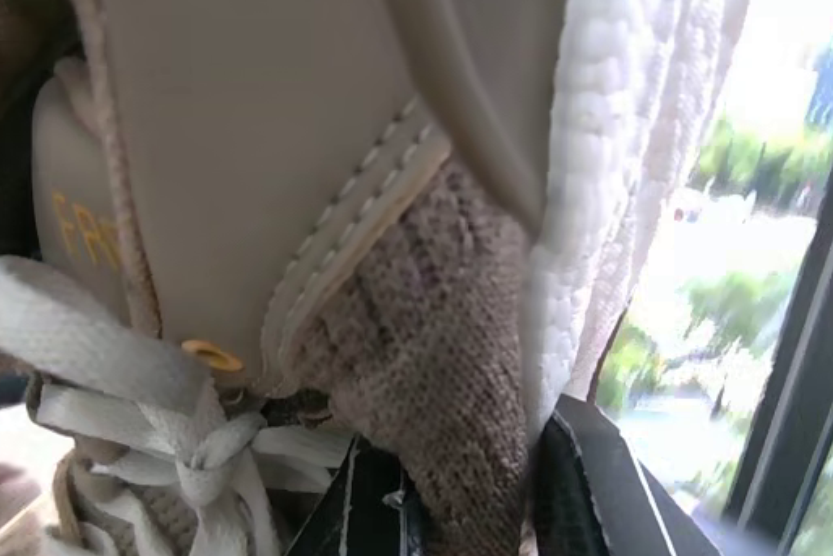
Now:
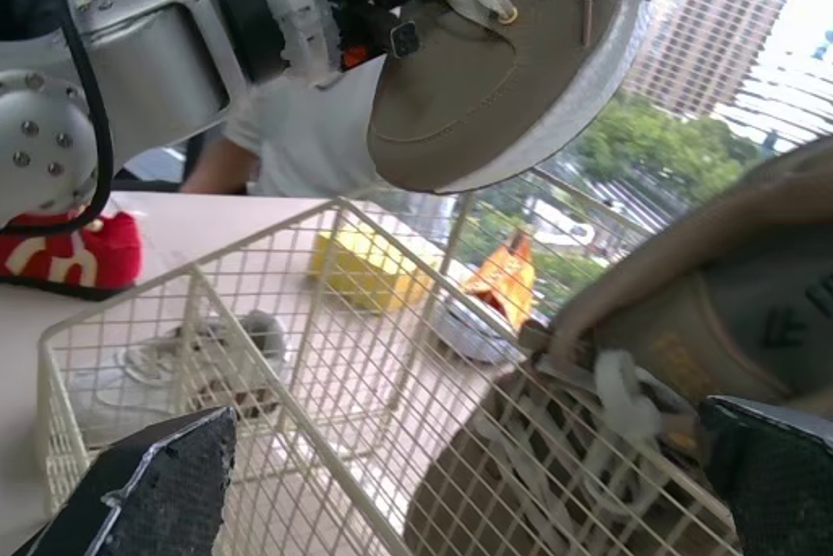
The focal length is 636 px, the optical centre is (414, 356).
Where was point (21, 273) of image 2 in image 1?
out of view
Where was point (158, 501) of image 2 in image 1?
on the gripper
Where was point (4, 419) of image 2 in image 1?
out of view
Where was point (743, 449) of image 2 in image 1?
on the gripper
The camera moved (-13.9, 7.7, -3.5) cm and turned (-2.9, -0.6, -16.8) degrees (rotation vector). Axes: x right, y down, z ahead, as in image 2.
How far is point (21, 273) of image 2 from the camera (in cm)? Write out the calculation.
Same point in image 1: out of view, so can't triangulate
Depth ≈ 48.6 cm
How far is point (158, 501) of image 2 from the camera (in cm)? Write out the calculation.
Same point in image 1: it moves with the camera, so can't triangulate
Depth ≈ 7.4 cm
